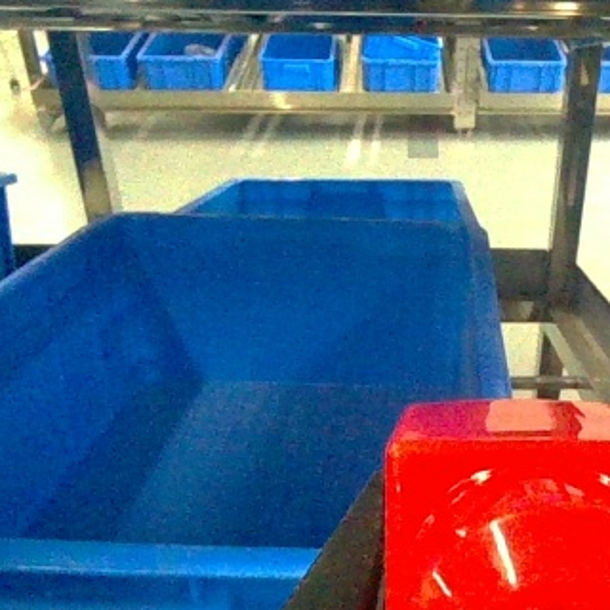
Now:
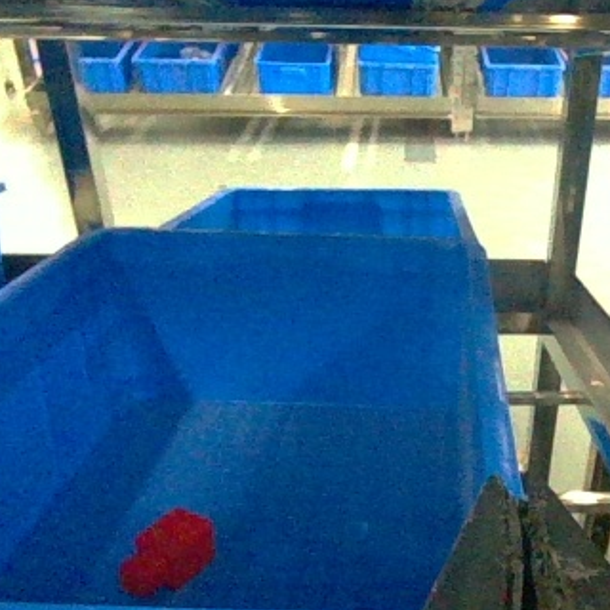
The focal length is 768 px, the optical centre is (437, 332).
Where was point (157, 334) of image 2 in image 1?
[168, 317]
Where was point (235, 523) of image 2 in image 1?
[245, 496]
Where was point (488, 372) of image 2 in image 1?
[490, 354]
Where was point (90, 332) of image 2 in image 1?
[104, 313]
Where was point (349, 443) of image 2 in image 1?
[355, 421]
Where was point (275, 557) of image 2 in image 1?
[284, 527]
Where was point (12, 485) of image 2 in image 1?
[32, 456]
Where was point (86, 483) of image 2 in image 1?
[101, 458]
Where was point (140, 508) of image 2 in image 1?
[153, 481]
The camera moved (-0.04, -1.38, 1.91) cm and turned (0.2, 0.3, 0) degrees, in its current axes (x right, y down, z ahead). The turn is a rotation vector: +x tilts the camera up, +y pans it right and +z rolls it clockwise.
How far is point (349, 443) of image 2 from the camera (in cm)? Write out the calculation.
Match in image 1: (355, 421)
Lens distortion: small
Without the rotation = (355, 421) rotated by (-0.2, -0.3, 0) degrees = (351, 424)
Parallax in y = 424 − 443 = -19 px
Pixels from centre = 424 − 332 = 92 px
Depth = (focal length × move down − pixels from centre × move ahead) / parallax = (768 × (-1.38) − 92 × 1.91) / (-19) = (-1059.84 − 175.72) / (-19) = -1235.56 / (-19) = 65.0 cm
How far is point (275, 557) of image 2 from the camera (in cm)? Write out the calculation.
Match in image 1: (284, 527)
Lens distortion: small
Without the rotation = (284, 527) rotated by (-0.2, -0.3, 0) degrees = (280, 530)
Parallax in y = 530 − 557 = -27 px
Pixels from centre = 530 − 332 = 198 px
Depth = (focal length × move down − pixels from centre × move ahead) / parallax = (768 × (-1.38) − 198 × 1.91) / (-27) = (-1059.84 − 378.18) / (-27) = -1438.02 / (-27) = 53.3 cm
